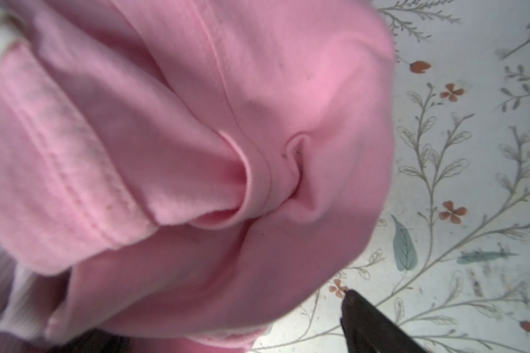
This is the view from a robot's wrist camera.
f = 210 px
> to get to the cloth seen at (213, 83), which way does the gripper go and how far on each axis
Reply in plain English.
Head 0 in left, 3 in up and 1 in forward.
